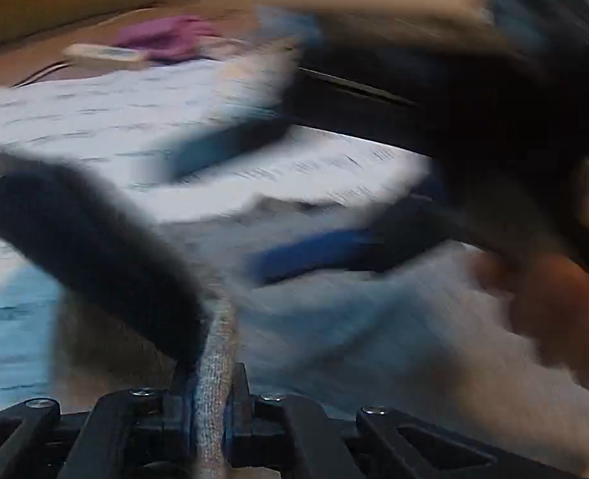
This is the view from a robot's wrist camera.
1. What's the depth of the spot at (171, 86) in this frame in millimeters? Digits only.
613
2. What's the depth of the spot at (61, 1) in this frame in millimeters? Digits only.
1168
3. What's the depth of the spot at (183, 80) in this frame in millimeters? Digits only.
642
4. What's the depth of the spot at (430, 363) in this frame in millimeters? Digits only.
264
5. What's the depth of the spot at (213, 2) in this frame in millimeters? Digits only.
2025
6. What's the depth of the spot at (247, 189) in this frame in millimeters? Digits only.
406
